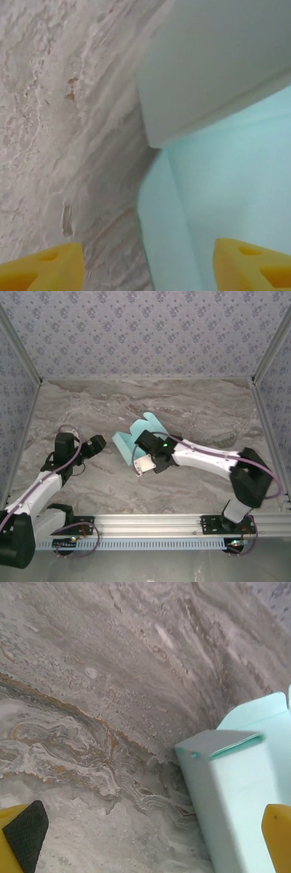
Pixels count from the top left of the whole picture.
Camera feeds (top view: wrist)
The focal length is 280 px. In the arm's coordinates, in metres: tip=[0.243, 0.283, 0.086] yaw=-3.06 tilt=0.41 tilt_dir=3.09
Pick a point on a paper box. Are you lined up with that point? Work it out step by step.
Paper box: pixel (271, 183)
Where the gripper would land: (93, 155)
Offset right in the image ≈ 0.121 m
Offset up in the image ≈ -0.042 m
Image right, in the arm's axes = (cos(yaw), sin(yaw)) = (cos(-3.06), sin(-3.06)) = (-0.997, -0.082)
Image up, in the arm's axes = (-sin(yaw), cos(yaw)) = (0.082, -0.997)
Move = offset right * image right + offset up * image up = 0.121 * (-0.997, -0.082) + (-0.042) * (0.082, -0.997) = (-0.124, 0.032) m
New position = tip + move = (0.243, 0.283) + (-0.124, 0.032) = (0.119, 0.315) m
Length of the move = sqrt((-0.124)^2 + 0.032^2) = 0.128 m
Lined up (within 0.02 m)? 0.128 >= 0.02, so no
